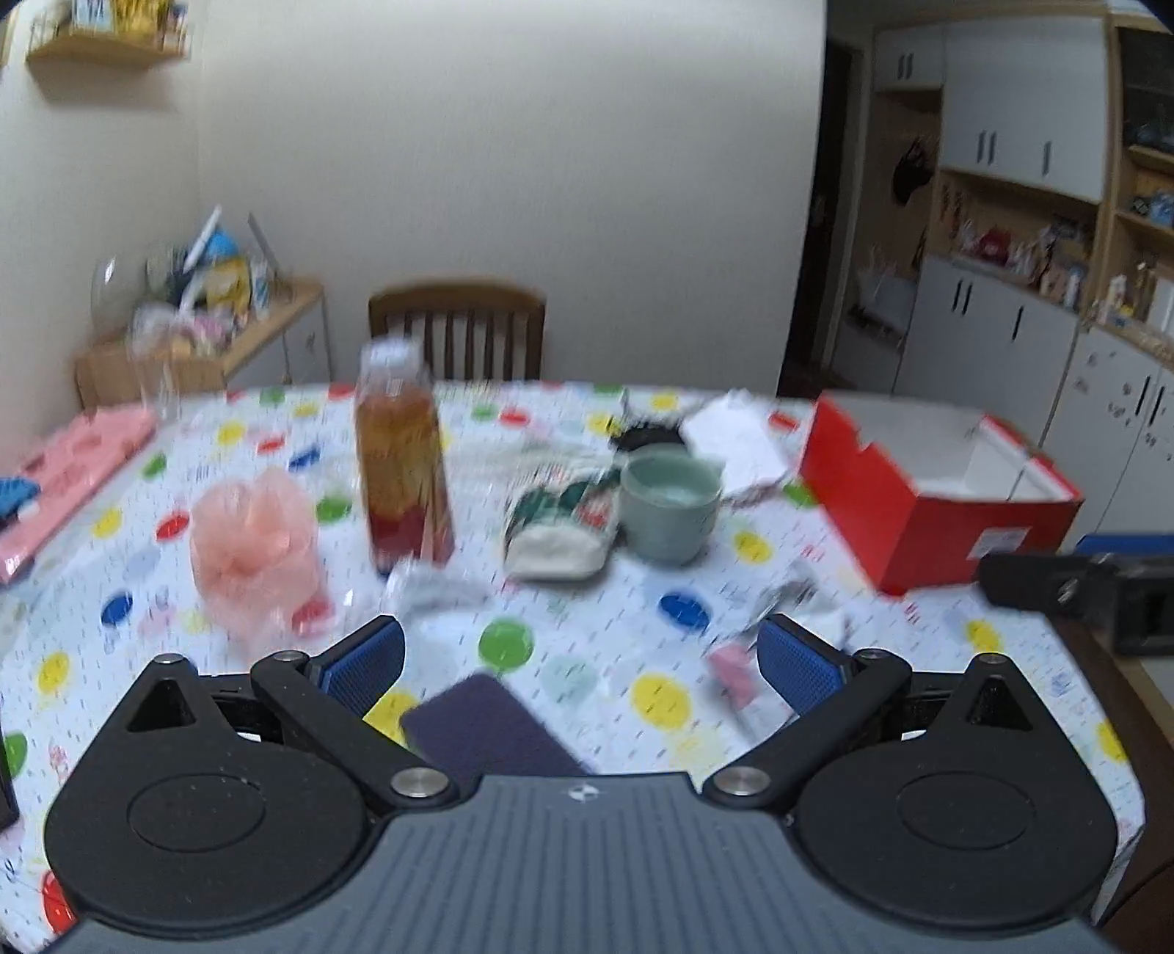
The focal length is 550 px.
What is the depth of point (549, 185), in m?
1.20
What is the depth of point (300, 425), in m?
0.65
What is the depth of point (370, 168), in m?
1.10
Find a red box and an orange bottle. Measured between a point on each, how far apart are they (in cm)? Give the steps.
Red box: at (976, 505), depth ≈ 39.3 cm
Orange bottle: at (401, 461), depth ≈ 38.1 cm
Difference across the image ≈ 47.7 cm
Depth difference = 39.3 - 38.1 = 1.2 cm
Straight-line distance = √(difference across the image² + depth difference²) = √(47.7² + 1.2²) = 47.7 cm
